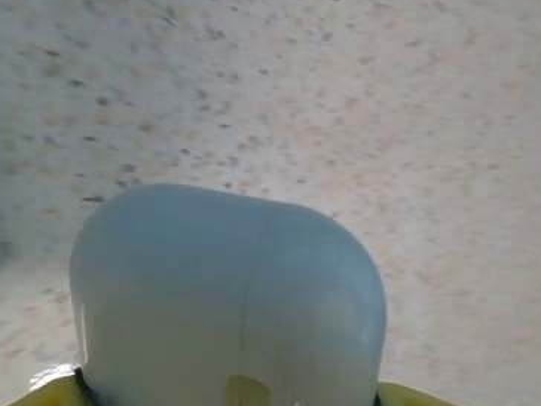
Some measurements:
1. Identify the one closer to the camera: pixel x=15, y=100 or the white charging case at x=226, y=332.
the white charging case at x=226, y=332
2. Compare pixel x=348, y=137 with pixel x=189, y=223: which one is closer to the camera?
pixel x=189, y=223
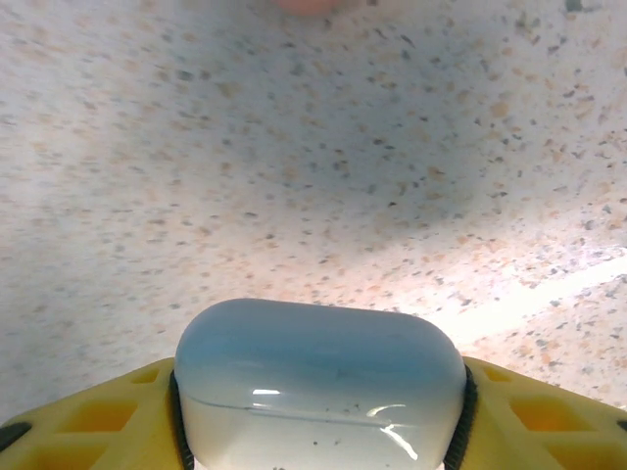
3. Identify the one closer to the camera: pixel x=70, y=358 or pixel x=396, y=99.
pixel x=396, y=99
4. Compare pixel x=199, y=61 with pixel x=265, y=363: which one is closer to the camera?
pixel x=265, y=363
